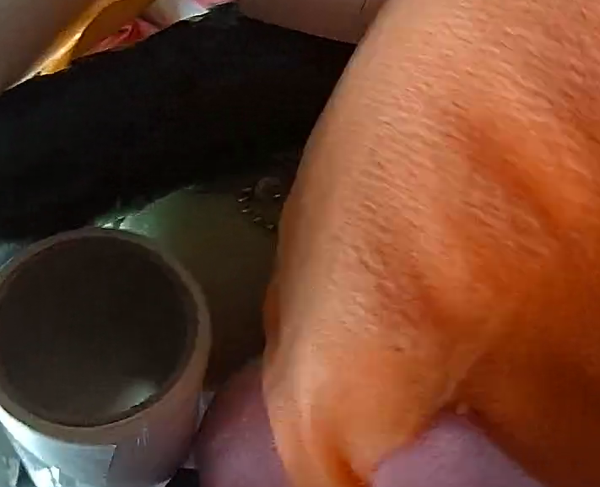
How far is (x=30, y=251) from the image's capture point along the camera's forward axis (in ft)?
0.29

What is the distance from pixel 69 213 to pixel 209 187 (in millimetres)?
30

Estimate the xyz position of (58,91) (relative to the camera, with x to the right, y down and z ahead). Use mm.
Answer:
(-45, -28, 85)

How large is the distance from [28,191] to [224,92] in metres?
0.04

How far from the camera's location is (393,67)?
0.188 feet

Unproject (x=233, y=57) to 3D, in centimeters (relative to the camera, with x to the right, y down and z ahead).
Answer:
(-1.4, -3.6, 9.6)

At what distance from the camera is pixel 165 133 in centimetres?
9.4

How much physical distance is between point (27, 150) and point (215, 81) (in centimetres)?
3.7

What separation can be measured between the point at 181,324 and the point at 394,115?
0.172ft

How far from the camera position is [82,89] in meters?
0.09

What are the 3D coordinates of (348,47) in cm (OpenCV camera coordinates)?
(0.8, -4.1, 10.2)

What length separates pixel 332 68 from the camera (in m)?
0.10

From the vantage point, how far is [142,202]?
0.335ft

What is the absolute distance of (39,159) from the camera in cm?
8.5

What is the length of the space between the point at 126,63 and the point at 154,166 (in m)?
0.02

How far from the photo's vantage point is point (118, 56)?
0.09m

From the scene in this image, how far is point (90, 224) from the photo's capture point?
0.10 meters
